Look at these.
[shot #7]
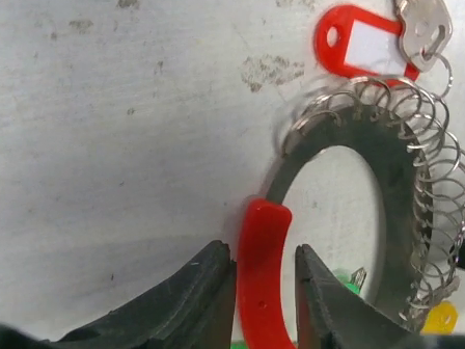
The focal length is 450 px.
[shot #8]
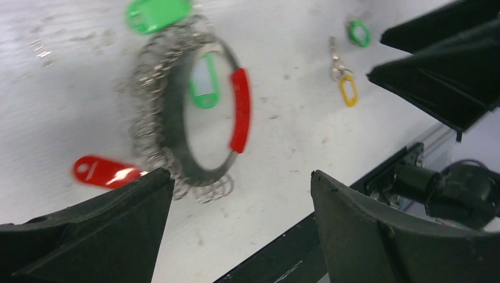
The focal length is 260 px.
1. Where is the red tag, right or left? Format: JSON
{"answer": "left"}
